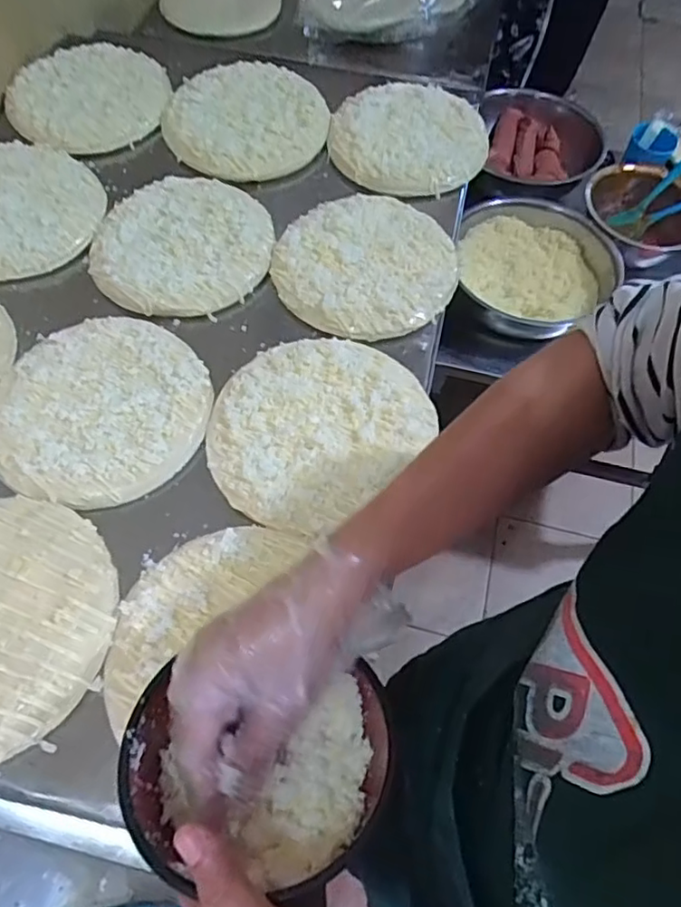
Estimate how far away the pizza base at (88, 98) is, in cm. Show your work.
Edge pixels: (4, 99), (169, 98)
Physical size ~ 21.6 cm
Size in the image = sqrt((169 - 4)**2 + (99 - 98)**2) = 165 px
Focal length ~ 600 px
Depth = focal length * physical size / size in the image = 600 * 21.6 / 165 = 78.5 cm
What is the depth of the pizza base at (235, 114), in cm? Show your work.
Edge pixels: (161, 120), (330, 120)
Physical size ~ 21.9 cm
Size in the image = 330 - 161 = 169 px
Depth = focal length * physical size / size in the image = 600 * 21.9 / 169 = 77.8 cm
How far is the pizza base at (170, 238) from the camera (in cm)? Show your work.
Edge pixels: (90, 247), (273, 247)
Physical size ~ 20.5 cm
Size in the image = 273 - 90 = 183 px
Depth = focal length * physical size / size in the image = 600 * 20.5 / 183 = 67.2 cm
